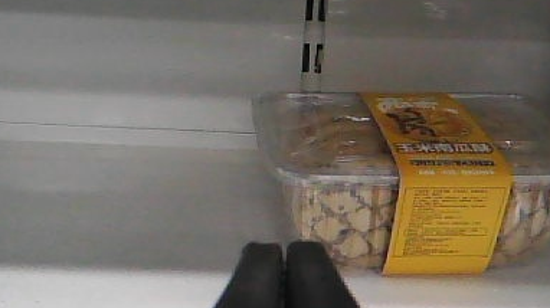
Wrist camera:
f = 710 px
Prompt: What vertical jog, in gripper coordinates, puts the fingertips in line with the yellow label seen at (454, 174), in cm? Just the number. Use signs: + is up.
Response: -12.6

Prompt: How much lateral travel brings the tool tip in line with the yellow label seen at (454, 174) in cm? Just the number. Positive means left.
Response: -11.0

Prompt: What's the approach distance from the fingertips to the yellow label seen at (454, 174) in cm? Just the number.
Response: 30.1

